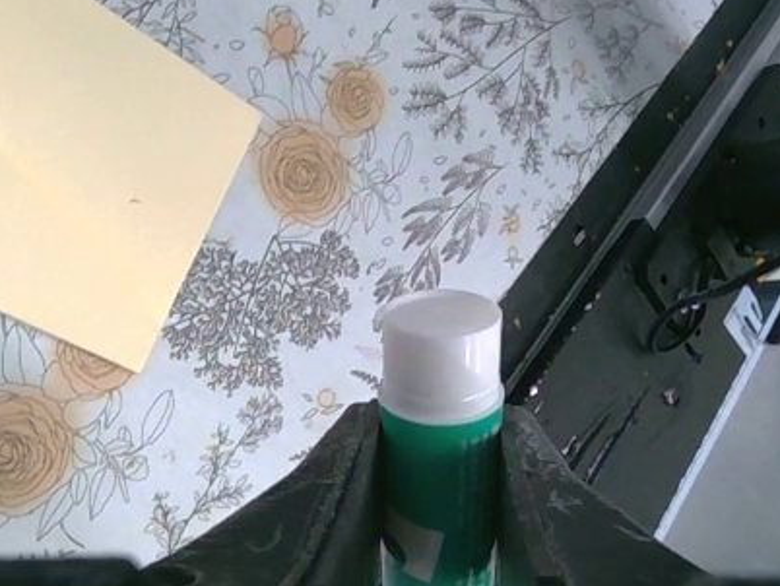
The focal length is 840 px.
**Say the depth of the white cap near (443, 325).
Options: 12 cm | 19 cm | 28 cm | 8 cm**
12 cm

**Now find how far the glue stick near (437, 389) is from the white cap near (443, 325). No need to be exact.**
1 cm

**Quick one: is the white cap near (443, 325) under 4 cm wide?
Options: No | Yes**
Yes

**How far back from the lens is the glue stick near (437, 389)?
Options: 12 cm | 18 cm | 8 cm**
12 cm

